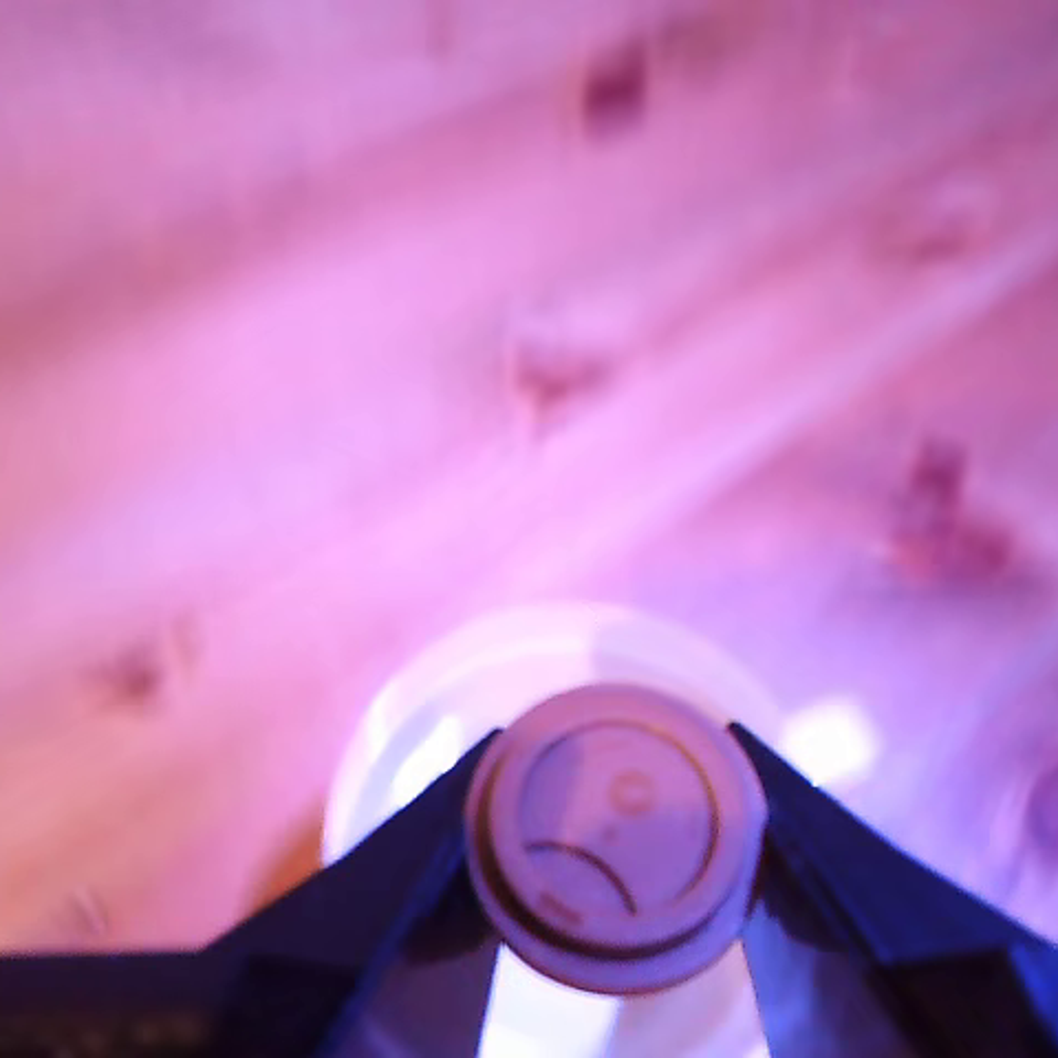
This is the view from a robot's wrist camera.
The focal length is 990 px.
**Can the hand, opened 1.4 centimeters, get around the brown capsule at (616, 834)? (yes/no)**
No

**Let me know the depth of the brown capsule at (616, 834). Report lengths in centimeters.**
9.5 centimeters

